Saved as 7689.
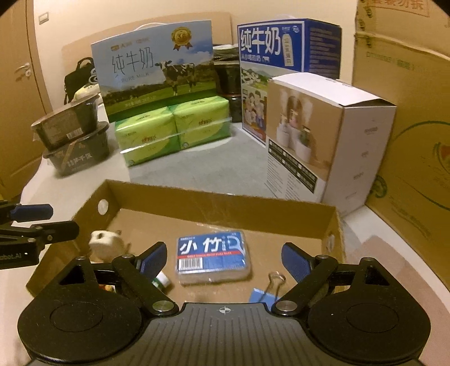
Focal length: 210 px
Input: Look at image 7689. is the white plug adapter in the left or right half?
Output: left
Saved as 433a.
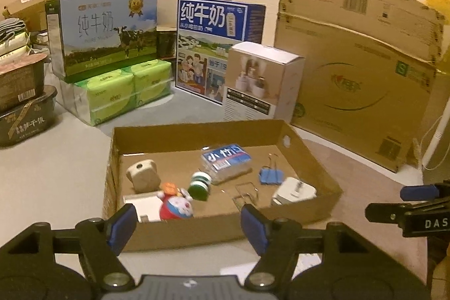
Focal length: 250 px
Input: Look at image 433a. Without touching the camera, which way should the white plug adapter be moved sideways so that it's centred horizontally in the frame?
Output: left
